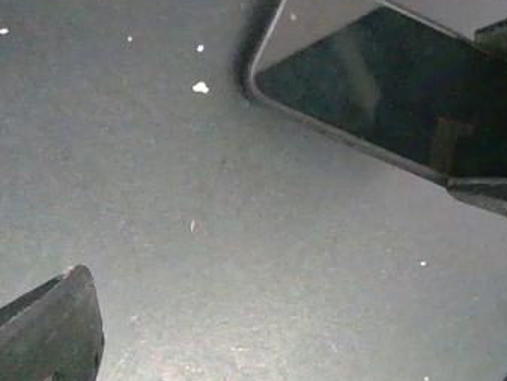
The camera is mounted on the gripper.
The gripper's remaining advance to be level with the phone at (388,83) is 185 mm.
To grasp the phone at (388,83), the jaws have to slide right.
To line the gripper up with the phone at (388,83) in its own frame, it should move 21 mm to the right and 41 mm down.
